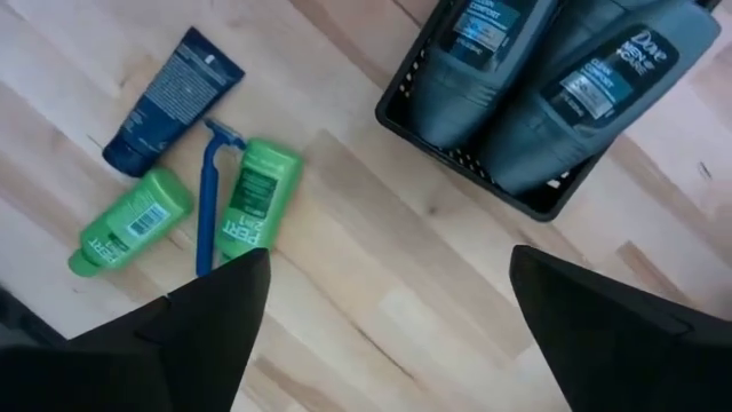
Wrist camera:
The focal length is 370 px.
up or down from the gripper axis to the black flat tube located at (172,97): up
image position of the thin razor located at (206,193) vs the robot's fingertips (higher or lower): higher
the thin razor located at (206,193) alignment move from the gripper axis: 11.5 centimeters to the left / 2.5 centimeters down
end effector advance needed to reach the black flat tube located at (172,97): 15.2 centimeters
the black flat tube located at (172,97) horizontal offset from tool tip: 13.5 centimeters to the left
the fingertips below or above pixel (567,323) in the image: above
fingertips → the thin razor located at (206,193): 18.1 centimeters
